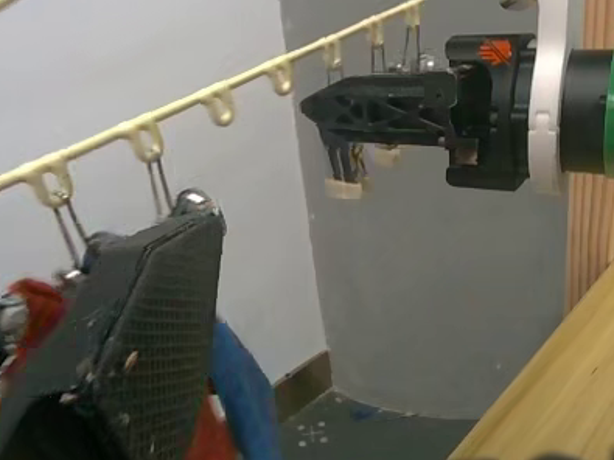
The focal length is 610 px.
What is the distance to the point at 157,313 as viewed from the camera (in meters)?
0.081

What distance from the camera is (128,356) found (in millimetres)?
72

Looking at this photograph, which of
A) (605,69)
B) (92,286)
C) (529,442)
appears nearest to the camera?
(92,286)

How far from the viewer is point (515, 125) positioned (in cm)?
21.8

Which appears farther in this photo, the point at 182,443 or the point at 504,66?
the point at 504,66

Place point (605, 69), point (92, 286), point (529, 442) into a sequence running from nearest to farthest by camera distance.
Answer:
point (92, 286), point (605, 69), point (529, 442)

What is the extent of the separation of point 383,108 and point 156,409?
173mm

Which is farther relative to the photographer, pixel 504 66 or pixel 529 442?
pixel 529 442

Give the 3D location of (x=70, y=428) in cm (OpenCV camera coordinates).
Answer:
(-2.4, 2.0, 6.8)

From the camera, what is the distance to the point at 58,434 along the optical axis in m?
0.068

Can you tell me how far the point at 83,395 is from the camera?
0.218 ft

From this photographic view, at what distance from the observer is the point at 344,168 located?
270 mm

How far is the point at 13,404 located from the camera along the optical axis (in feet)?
0.221

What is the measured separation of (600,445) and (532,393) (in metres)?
0.058

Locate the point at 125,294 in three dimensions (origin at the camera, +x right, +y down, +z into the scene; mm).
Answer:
(-21, 7, 76)

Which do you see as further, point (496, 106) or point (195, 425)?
point (496, 106)

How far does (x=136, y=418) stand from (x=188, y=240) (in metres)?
0.031

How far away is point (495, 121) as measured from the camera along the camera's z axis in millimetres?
222

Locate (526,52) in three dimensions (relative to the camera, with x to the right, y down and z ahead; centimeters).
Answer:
(8.0, -6.4, 21.6)

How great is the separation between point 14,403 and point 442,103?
6.92 inches

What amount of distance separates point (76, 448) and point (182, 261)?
0.030 m

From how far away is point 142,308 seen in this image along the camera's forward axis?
7.7cm

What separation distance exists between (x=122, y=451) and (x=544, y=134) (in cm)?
18.1
